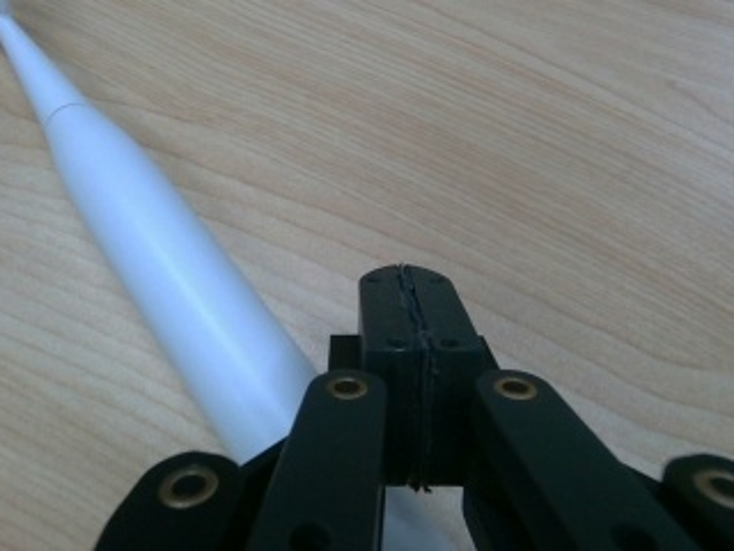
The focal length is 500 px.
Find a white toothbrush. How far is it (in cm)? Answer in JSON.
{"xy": [239, 361], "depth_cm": 9.2}
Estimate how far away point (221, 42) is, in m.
0.175
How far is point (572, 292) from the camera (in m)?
0.135
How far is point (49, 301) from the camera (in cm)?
13.2
